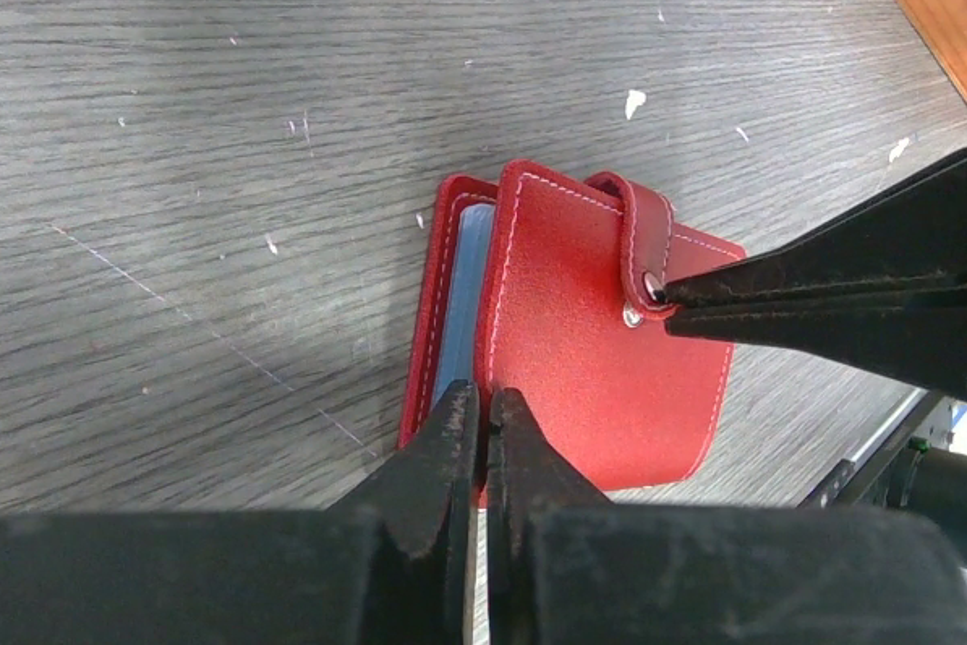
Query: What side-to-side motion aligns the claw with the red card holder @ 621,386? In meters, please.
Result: Right 0.035 meters
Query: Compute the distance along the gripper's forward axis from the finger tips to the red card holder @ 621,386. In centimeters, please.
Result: Around 1.7 centimeters
